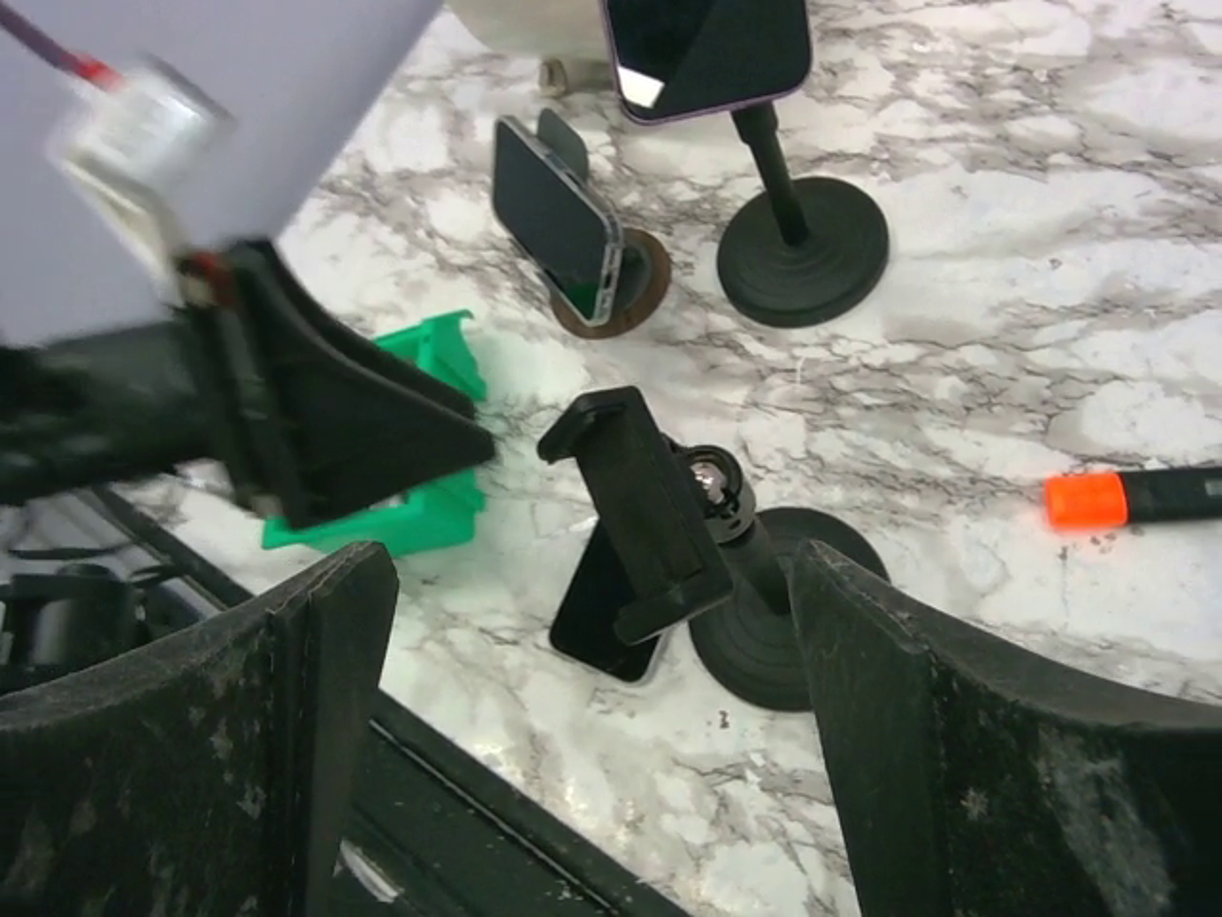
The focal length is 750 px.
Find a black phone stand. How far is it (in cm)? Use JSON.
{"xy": [804, 249], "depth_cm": 48.2}
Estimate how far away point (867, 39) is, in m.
0.56
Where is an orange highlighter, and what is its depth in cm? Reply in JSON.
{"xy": [1169, 495], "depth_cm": 35.8}
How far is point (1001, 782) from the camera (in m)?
0.07
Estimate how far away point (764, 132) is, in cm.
39.7
